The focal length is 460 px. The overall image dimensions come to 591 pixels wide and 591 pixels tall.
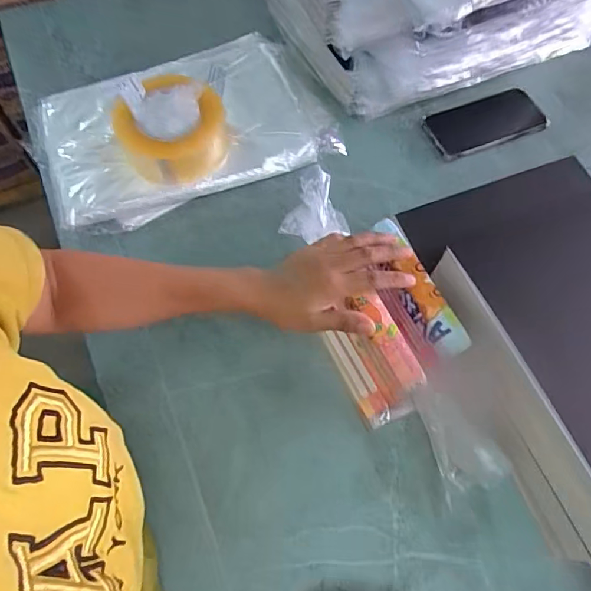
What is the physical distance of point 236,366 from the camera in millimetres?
516

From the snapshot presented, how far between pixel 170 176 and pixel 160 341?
21.8cm

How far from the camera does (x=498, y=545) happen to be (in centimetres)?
45.2

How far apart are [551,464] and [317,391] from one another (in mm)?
233

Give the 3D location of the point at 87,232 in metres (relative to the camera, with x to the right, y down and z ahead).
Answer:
(-0.266, -0.081, 0.587)

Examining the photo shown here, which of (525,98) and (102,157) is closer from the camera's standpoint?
(102,157)

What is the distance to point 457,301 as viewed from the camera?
1.529ft

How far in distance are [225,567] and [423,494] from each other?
0.676 ft

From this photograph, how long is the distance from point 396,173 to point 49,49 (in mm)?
616

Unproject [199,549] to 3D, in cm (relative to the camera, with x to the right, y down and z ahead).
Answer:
(-9.4, 24.8, 44.7)

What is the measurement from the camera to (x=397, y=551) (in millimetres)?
442

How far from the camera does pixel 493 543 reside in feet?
1.49

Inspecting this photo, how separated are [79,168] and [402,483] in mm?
553

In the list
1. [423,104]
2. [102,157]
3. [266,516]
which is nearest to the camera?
[266,516]

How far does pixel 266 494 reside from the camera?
46.5 cm

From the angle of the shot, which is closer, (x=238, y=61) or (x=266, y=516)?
(x=266, y=516)

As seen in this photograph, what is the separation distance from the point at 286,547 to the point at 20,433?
0.29 meters

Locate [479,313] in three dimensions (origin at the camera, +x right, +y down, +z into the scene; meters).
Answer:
(0.183, 0.018, 0.456)

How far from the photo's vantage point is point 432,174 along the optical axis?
646mm

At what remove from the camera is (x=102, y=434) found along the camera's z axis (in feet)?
0.98

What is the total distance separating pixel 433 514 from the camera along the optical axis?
1.499 feet

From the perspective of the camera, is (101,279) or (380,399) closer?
(101,279)

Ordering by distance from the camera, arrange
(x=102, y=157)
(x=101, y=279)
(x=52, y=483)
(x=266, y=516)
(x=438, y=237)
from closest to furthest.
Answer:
(x=52, y=483) → (x=101, y=279) → (x=266, y=516) → (x=438, y=237) → (x=102, y=157)
